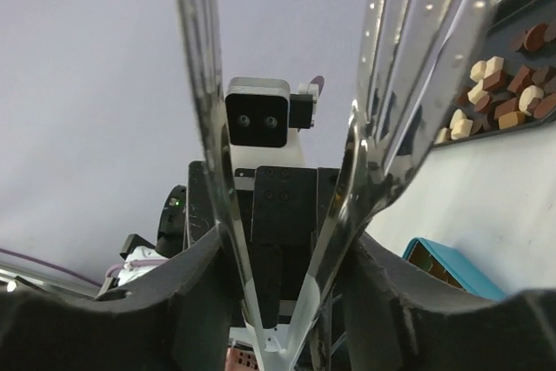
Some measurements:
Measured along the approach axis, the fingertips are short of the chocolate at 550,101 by 25.6 cm.
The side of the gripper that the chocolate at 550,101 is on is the right.
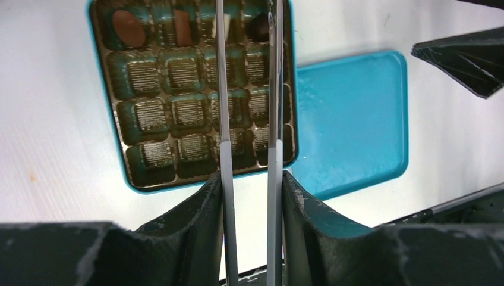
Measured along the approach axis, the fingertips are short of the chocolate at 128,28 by 15.5 cm.
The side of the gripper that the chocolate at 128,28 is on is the left.
